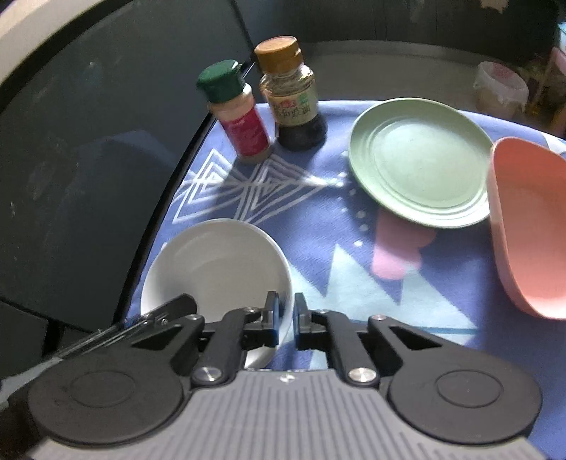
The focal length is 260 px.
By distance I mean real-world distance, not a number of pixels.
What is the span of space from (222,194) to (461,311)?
0.671ft

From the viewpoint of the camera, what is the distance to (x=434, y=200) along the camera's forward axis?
0.170 meters

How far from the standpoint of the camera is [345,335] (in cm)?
7.8

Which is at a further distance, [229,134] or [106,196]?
[106,196]

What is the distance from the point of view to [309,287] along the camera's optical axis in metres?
0.168

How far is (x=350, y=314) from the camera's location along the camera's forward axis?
153 mm

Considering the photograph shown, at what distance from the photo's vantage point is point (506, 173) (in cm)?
13.4

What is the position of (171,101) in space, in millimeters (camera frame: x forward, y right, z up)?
(360, -186, 219)

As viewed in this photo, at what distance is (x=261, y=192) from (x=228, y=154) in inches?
2.57

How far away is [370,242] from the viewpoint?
170 millimetres

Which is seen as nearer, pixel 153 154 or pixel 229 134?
pixel 229 134

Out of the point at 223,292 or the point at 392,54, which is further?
the point at 392,54

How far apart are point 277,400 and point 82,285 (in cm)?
32.4

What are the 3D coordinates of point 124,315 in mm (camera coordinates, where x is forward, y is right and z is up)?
(323, -238, -117)

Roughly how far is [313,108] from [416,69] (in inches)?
47.12

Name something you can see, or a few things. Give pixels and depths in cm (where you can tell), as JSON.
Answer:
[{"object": "white bucket", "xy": [501, 85]}, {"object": "pink dish", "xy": [531, 226]}, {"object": "green plate", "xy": [421, 163], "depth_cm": 18.6}]

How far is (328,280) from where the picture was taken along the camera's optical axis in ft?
0.546

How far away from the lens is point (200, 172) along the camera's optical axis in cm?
24.1
